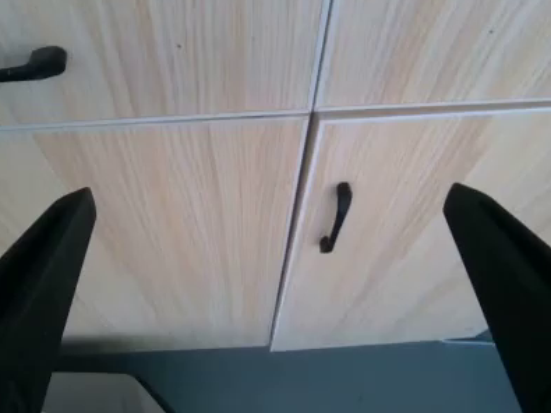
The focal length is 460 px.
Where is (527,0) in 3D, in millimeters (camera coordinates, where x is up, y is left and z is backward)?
(119, -145, -277)

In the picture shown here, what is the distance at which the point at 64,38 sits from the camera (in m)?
0.253

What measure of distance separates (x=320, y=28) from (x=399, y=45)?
5.6 centimetres

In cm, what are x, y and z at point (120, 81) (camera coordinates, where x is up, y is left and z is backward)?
(8.0, 10.0, -28.8)

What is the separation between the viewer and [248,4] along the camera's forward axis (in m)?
0.253

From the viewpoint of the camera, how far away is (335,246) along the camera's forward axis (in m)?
0.557

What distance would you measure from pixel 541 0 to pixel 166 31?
0.218 metres

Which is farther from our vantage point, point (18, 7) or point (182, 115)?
point (182, 115)

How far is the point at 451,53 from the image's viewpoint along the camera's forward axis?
0.307 meters

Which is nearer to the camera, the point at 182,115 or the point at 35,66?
the point at 35,66

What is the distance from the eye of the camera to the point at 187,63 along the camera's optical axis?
0.926 feet

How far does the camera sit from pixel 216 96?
31.1 centimetres

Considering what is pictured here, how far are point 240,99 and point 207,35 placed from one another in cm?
5.9

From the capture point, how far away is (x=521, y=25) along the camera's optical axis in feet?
0.962

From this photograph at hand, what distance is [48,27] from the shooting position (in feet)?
0.804

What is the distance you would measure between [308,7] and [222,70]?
0.066 metres

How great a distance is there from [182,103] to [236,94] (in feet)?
0.126

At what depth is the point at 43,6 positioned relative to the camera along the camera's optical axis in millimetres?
235

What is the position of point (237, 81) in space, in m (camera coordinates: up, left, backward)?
(0.082, 0.025, -0.303)

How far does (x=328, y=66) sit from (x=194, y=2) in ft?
0.321
